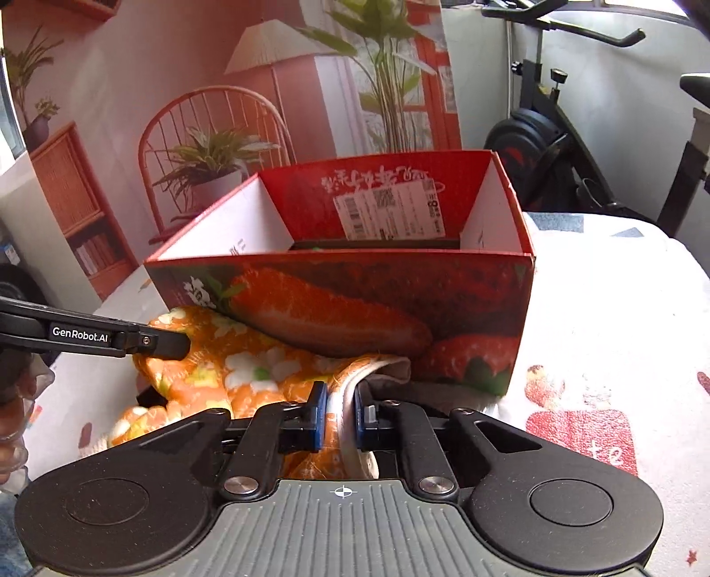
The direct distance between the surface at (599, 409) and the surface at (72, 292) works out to 169 centimeters.
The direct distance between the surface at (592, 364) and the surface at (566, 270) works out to 15 centimeters.
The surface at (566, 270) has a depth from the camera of 33 centimeters.
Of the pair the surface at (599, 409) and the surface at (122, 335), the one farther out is the surface at (599, 409).
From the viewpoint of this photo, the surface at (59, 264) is 104 centimeters away.
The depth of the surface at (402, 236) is 41 centimeters.
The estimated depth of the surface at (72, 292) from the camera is 113 centimeters.
